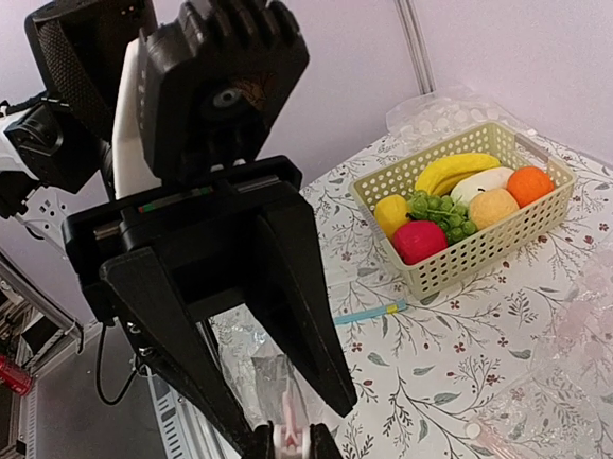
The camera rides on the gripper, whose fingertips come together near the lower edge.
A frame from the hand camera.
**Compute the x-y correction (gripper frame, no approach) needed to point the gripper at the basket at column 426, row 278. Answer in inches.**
6.9 inches right / 4.8 inches down

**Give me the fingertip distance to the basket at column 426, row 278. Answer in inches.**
roughly 14.7 inches

